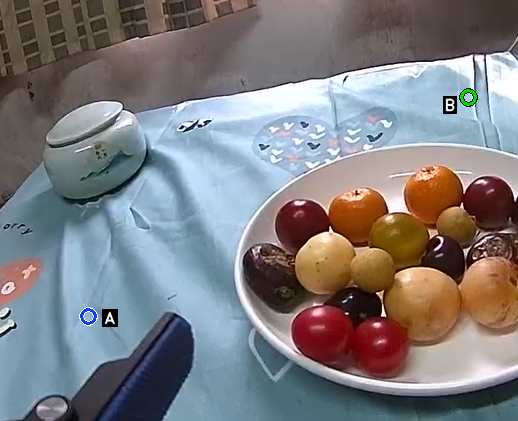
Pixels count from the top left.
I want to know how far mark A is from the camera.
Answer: Roughly 34.2 cm
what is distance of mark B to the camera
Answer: Roughly 51.2 cm
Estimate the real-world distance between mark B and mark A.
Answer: Roughly 49.7 cm
